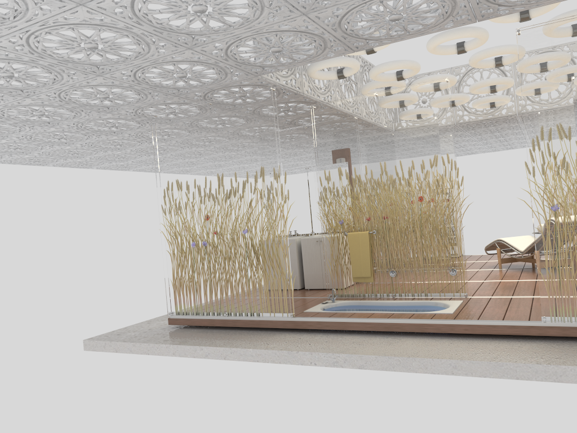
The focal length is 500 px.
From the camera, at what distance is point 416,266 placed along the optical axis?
20.2 ft

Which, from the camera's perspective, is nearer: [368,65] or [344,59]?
[344,59]

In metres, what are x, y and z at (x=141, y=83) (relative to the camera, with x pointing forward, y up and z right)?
(5.71, 1.52, -1.68)

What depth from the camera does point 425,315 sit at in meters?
5.13

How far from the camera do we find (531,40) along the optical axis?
437cm

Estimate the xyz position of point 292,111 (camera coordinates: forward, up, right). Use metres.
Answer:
(7.88, 1.66, 0.07)

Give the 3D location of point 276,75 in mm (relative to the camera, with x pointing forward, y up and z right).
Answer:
(6255, 1760, -152)

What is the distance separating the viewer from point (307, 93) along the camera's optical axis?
23.1ft

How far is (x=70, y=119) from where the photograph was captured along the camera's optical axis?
716 centimetres

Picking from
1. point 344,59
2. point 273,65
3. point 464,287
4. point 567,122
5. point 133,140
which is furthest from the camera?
point 133,140

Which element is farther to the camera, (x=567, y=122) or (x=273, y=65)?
(x=273, y=65)

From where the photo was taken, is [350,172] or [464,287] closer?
[464,287]

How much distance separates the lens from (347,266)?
6.58 metres

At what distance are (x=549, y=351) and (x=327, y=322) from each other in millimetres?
2158

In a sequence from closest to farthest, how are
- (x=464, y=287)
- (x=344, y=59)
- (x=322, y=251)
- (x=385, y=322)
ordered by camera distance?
(x=385, y=322) → (x=464, y=287) → (x=344, y=59) → (x=322, y=251)

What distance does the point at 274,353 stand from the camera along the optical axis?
4916 millimetres

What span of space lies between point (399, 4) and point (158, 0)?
195cm

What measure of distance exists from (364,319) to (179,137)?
3.14 meters

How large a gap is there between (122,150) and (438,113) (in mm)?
6661

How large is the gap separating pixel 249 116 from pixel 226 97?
0.41m

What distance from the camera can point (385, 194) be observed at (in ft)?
20.7

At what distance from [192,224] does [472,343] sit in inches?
136

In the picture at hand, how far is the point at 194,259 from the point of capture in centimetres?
619
